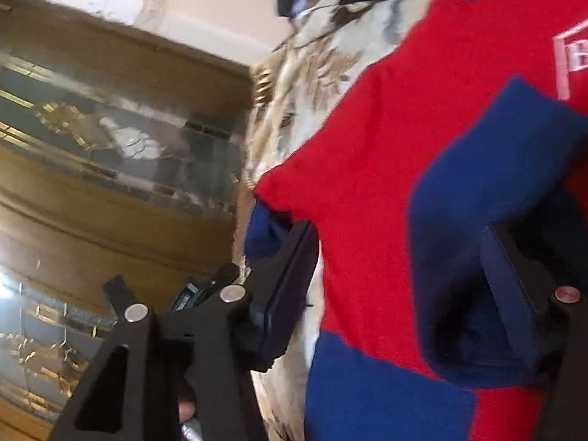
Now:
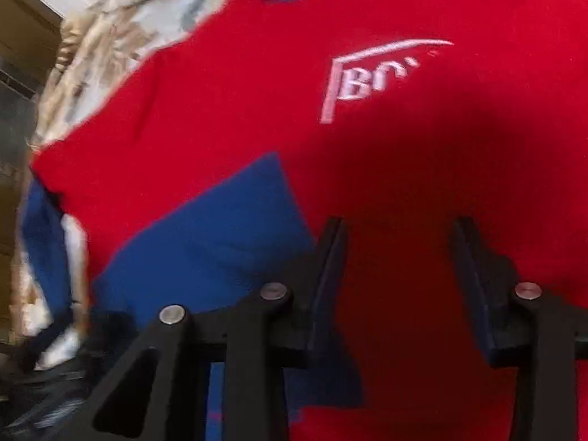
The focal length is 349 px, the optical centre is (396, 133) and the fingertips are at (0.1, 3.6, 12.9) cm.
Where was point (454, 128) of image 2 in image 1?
out of view
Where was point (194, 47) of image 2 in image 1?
[408, 56]
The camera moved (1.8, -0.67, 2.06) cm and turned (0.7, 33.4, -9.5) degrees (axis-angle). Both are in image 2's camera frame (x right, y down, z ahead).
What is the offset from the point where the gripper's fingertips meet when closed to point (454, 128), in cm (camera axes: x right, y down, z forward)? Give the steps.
Match in image 1: out of view, so can't triangulate
Depth by eye: about 12.9 cm
Right of the camera = (x - centre x) * depth / focal length = (454 - 396) * 12.9 / 349 = 2.1 cm
Down from the camera = (y - centre y) * depth / focal length = (128 - 133) * 12.9 / 349 = -0.2 cm
Offset = (right, down, depth) - fingertips = (2.1, -0.2, 12.9) - (0.1, 3.6, 12.9) = (2.0, -3.8, 0.0) cm
Is that point where the fingertips would close? no
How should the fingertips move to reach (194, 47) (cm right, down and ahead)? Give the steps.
Match in image 1: (408, 56)
Lens distortion: too large to triangulate
Depth by eye: about 24.1 cm
Right of the camera: about -16.3 cm
Down from the camera: about -6.9 cm
Offset = (right, down, depth) - fingertips = (-16.3, -6.9, 24.1) - (0.1, 3.6, 12.9) = (-16.4, -10.5, 11.2) cm
Is that point where the fingertips would close? no
